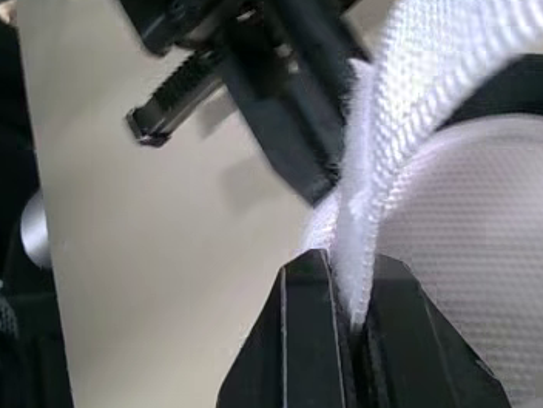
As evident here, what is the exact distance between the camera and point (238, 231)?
0.690ft

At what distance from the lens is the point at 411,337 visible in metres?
0.068

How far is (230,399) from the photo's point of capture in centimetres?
6.5

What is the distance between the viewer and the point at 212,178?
8.87 inches

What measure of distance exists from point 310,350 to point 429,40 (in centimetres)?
3.8

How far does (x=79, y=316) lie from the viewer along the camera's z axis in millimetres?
239

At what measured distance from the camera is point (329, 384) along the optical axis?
0.064 meters

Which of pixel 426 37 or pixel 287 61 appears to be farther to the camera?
pixel 287 61

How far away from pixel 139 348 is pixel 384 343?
0.551ft

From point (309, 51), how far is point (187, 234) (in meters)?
0.110

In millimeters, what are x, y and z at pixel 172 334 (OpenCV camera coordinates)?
(-36, 47, 213)

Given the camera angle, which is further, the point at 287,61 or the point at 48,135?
the point at 48,135

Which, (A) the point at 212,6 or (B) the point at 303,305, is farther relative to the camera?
(A) the point at 212,6

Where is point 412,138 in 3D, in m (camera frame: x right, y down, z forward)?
(0.016, -0.007, 0.069)

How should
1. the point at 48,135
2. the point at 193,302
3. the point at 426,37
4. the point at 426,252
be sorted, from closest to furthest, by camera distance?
the point at 426,37 → the point at 426,252 → the point at 193,302 → the point at 48,135

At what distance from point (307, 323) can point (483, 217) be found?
50mm

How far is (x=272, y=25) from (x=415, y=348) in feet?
0.301

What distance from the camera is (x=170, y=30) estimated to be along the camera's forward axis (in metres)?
0.128

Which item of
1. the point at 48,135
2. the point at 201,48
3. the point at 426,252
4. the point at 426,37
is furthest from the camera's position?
the point at 48,135

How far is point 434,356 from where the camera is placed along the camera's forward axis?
6.6 centimetres

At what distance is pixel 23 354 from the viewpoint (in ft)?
0.952

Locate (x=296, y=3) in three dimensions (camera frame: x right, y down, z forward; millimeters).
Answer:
(6, -43, 132)

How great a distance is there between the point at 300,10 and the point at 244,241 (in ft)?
0.312
